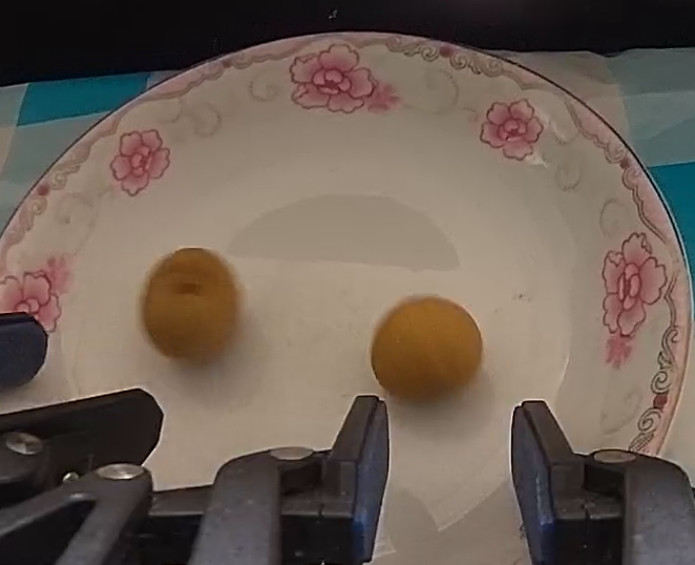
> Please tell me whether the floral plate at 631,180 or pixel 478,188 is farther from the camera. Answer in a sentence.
Pixel 478,188 is farther.
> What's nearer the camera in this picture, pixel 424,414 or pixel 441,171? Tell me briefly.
pixel 424,414
